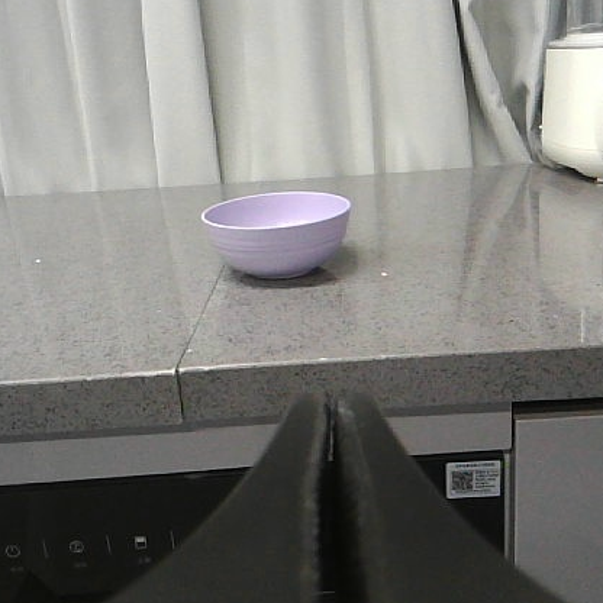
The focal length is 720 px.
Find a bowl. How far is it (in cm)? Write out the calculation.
Position in the image: (279, 234)
Opposite edges: (209, 234), (344, 234)
Apparent span = 344 - 209 = 135 px
True span: about 11.6 cm
Depth = focal length * true span / apparent span = 720 * 11.6 / 135 = 61.9 cm
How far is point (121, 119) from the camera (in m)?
1.073
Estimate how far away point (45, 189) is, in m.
1.102
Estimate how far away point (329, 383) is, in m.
0.485
